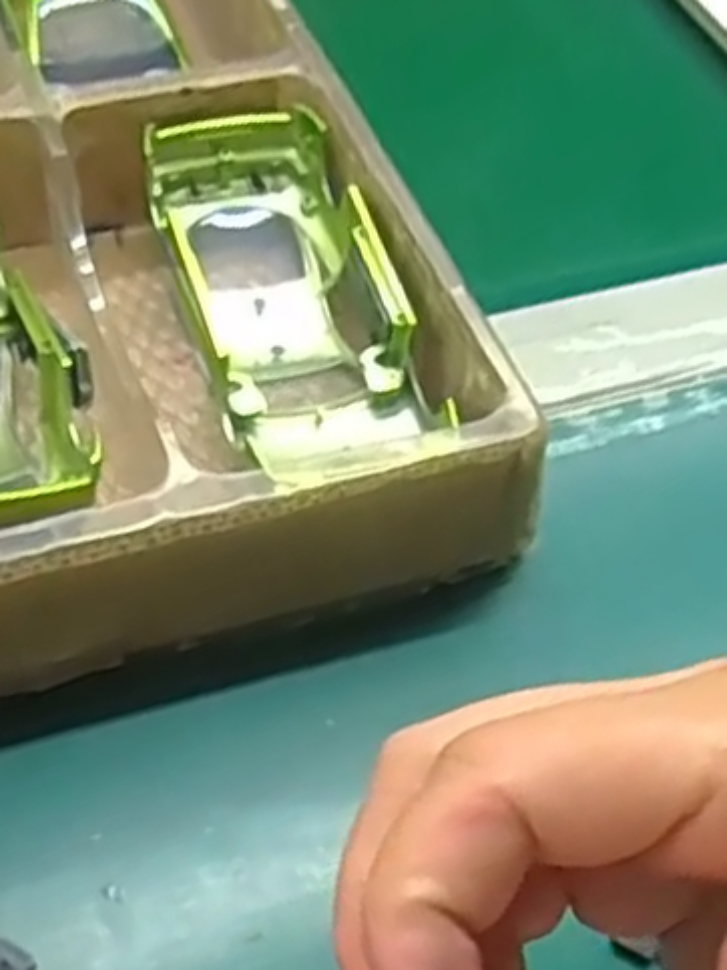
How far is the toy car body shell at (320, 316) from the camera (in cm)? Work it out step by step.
Endpoints: (235, 113), (357, 471)
Physical size ≈ 10.3 cm
Size in pixels = √((357 − 235)² + (471 − 113)²) = 378 px
Focal length ≈ 1300 px
Depth = focal length × physical size / size in pixels = 1300 × 10.3 / 378 = 35.4 cm
